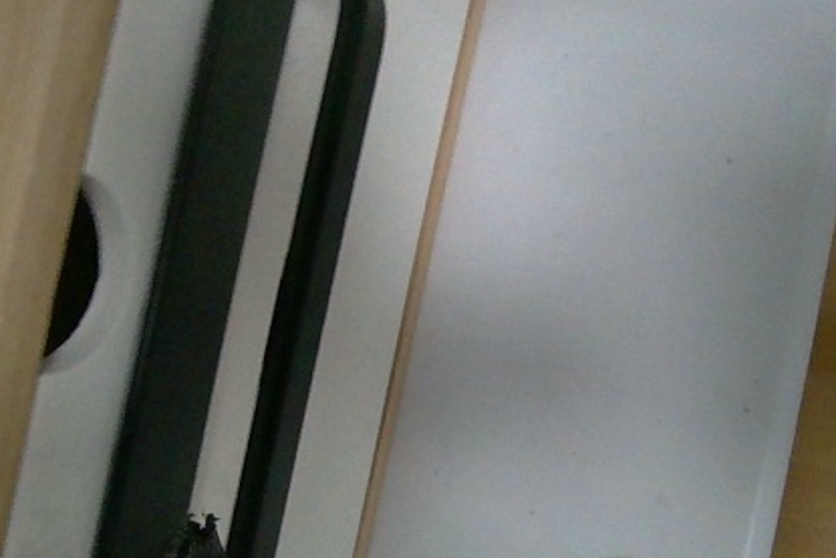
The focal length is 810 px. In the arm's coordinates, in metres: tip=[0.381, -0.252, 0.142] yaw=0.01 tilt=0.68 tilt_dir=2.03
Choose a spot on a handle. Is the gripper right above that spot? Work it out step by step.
Handle: at (307, 266)
Going straight down, the gripper lands at: (659, 461)
Error right in the image ≈ -0.066 m
Error up in the image ≈ 0.048 m
Image right, in the arm's axes = (cos(yaw), sin(yaw)) = (cos(0.01), sin(0.01)) = (1.000, 0.010)
Image up, in the arm's axes = (-sin(yaw), cos(yaw)) = (-0.010, 1.000)
Move = error right × image right + error up × image up = -0.066 × (1.000, 0.010) + 0.048 × (-0.010, 1.000) = (-0.066, 0.047) m
New position = tip + move = (0.381, -0.252) + (-0.066, 0.047) = (0.315, -0.205) m
Distance to move = √((-0.066)² + 0.047²) = 0.081 m
Lined up (within 0.02 m)? 0.081 ≥ 0.02, so no
